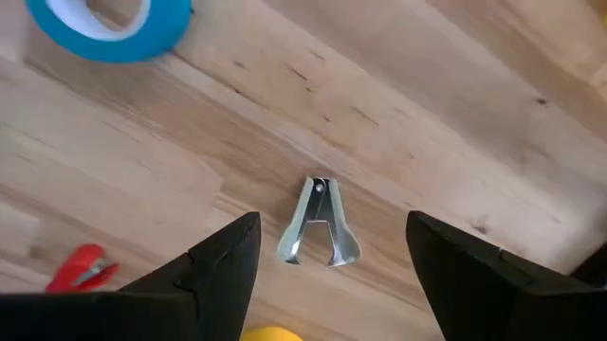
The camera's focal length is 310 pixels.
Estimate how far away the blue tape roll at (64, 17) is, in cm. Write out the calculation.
Real size ≈ 6.5 cm
Edge pixels: (44, 31), (184, 31)
Size in the image = 184 - 44 = 140 px
Depth = focal length * real size / size in the image = 310 * 6.5 / 140 = 14.4 cm
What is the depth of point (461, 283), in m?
0.075
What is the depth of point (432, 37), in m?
0.164
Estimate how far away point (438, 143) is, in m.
0.188
